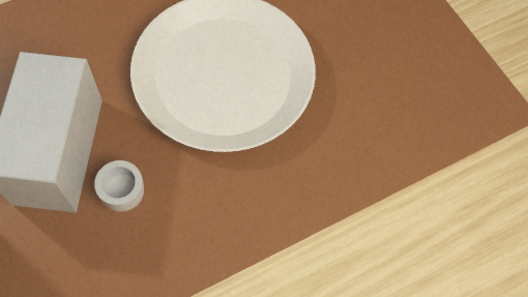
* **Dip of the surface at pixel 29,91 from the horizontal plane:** 0 degrees
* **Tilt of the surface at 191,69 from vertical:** 90 degrees
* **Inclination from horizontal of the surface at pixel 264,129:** 32 degrees
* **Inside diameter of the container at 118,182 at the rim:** 2.3 cm
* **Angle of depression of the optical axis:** 65 degrees
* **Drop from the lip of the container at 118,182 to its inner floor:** 1.3 cm
